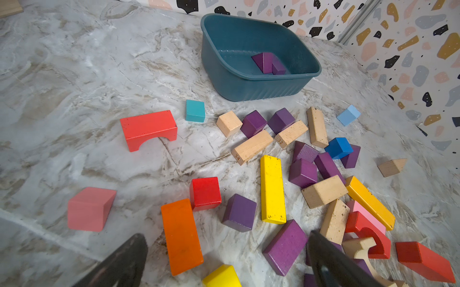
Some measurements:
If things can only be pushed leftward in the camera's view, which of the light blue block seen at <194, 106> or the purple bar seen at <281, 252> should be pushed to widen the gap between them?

the light blue block

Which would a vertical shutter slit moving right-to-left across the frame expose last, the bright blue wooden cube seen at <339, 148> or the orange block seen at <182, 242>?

the orange block

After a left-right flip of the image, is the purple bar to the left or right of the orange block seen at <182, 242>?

left

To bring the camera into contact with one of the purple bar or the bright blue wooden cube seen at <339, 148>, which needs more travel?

the bright blue wooden cube

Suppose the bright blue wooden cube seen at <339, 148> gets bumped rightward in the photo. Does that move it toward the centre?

no

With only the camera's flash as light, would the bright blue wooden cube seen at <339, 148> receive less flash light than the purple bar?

yes

